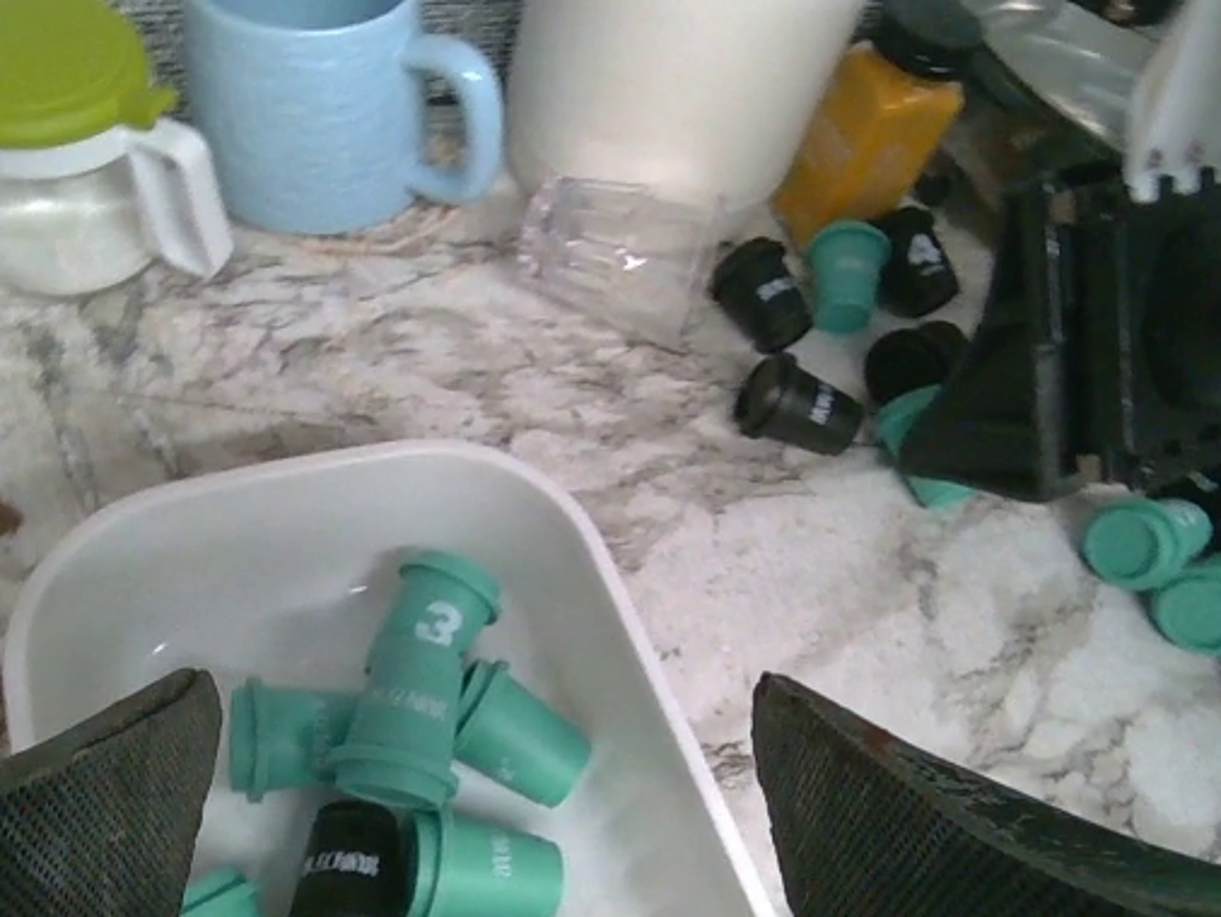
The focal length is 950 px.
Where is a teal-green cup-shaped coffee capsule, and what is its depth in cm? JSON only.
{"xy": [517, 742], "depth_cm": 27.6}
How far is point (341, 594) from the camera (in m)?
0.32
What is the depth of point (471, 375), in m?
0.38
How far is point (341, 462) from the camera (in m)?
0.28
